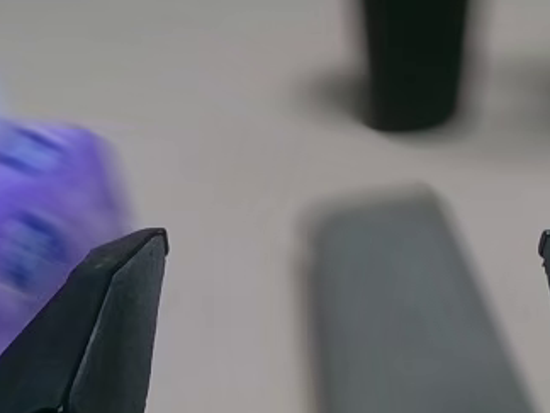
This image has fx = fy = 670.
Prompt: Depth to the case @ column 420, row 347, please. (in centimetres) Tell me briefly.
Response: It's roughly 18.9 centimeters from the lens.

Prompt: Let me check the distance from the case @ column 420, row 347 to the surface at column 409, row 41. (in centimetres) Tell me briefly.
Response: About 17.6 centimeters, straight-line.

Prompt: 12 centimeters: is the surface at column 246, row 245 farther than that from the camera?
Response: yes

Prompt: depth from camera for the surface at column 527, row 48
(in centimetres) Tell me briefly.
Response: Depth: 44.0 centimeters.

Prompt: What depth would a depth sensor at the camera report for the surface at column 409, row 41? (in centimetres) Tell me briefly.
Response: Depth: 31.7 centimeters.

